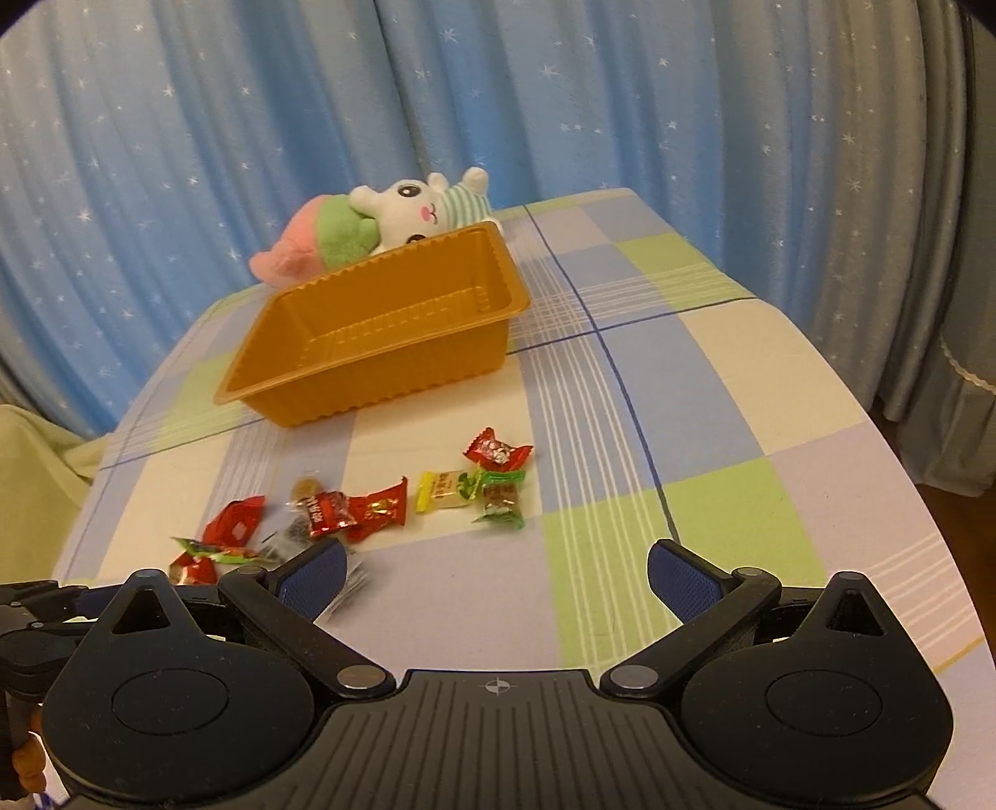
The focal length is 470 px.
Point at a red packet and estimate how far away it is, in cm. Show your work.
Pixel: (485, 451)
Opposite edges: (473, 441), (523, 464)
Apparent size = √((523 - 473)² + (464 - 441)²) = 55 px
True size ≈ 3.6 cm
Distance = focal length × true size / apparent size = 470 × 3.6 / 55 = 30.8 cm
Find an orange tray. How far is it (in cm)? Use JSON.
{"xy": [420, 316], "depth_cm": 48.7}
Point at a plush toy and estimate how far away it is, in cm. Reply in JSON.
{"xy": [413, 209], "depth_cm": 53.6}
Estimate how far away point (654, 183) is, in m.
0.775
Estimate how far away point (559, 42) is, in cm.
53.7
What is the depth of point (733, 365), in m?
0.329
